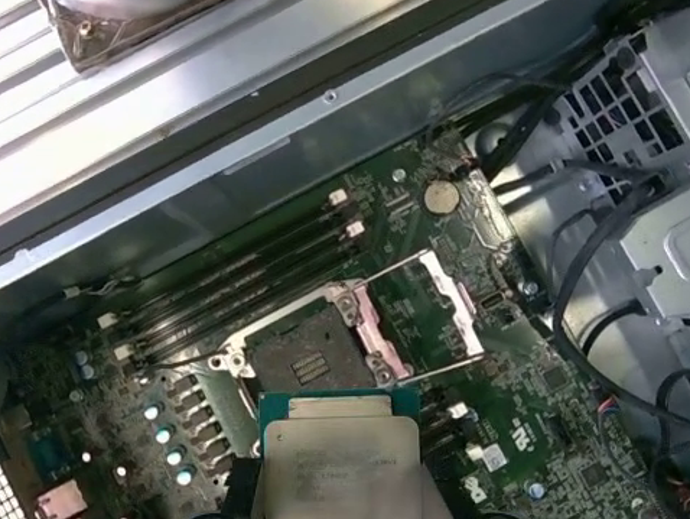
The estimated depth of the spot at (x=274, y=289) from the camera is 33.1 cm.
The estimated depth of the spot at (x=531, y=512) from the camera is 32.9 cm.
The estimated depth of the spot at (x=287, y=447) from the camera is 15.5 cm.
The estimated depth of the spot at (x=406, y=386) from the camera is 33.1 cm.
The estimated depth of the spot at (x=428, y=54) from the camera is 19.4 cm.
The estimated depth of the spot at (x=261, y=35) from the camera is 36.7 cm.
